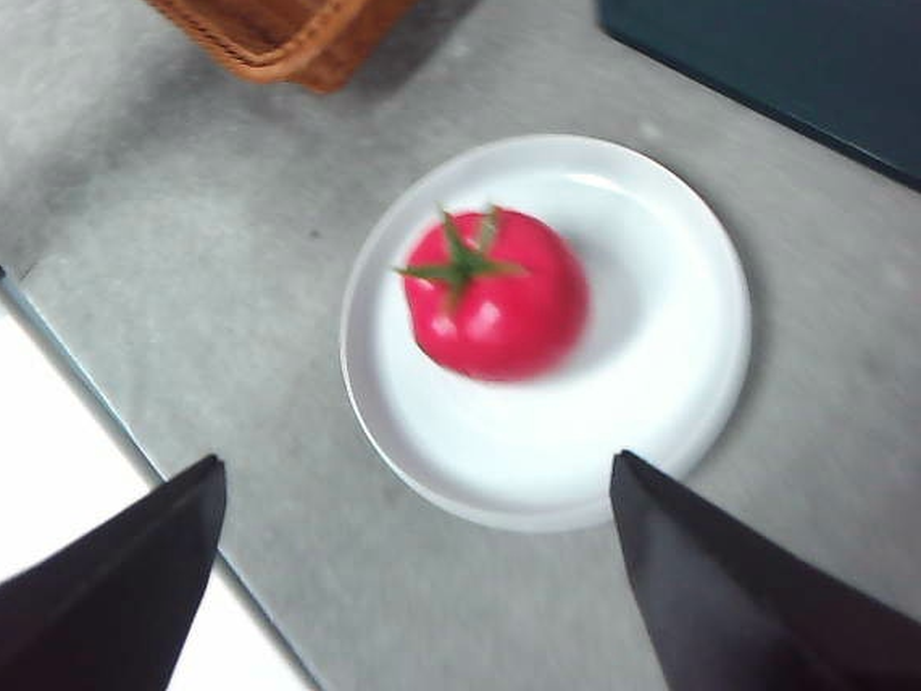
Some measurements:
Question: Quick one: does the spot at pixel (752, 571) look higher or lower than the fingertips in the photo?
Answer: The spot at pixel (752, 571) is lower in the photo.

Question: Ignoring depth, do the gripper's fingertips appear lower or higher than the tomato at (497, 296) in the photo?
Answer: In the photo, the gripper's fingertips appear lower than the tomato at (497, 296).

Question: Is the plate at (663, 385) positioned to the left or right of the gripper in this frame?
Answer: Pretty sure it's right.

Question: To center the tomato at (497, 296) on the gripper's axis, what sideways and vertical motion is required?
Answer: It's 3.2 centimetres to the right and 3.2 centimetres down in the gripper's frame.

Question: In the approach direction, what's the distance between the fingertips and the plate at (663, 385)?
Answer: Approx. 17.7 centimetres.

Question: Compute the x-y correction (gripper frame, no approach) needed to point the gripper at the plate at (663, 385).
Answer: Aligning the claw with the plate at (663, 385) in the end effector's frame takes 10.6 centimetres to the right and 7.6 centimetres down.

